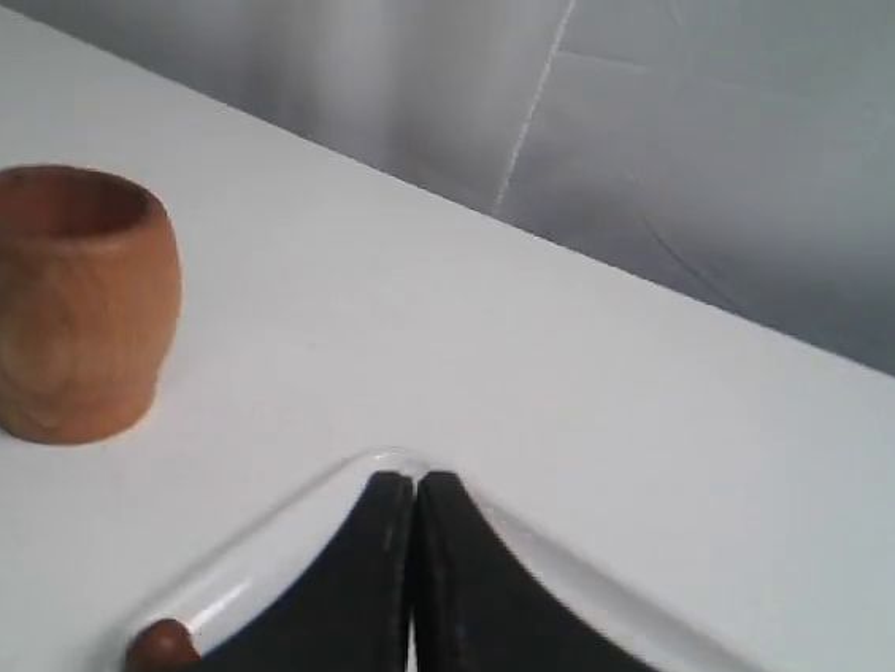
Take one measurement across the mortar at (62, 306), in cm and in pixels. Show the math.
Physical span ≈ 13.8 cm
Opposite edges: (62, 166), (62, 444)
Span in pixels = 444 - 166 = 278 px
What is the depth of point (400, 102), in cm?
85.7
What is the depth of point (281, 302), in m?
0.543
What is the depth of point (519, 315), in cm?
60.2
